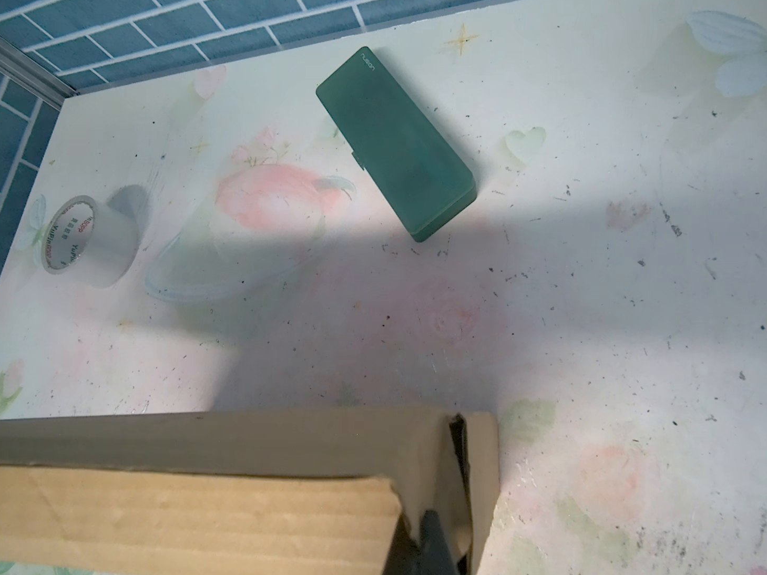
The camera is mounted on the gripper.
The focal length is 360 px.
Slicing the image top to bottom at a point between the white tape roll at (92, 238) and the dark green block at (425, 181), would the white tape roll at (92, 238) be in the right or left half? left
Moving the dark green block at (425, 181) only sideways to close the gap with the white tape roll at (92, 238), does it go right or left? left
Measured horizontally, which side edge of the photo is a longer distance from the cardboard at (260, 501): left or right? right
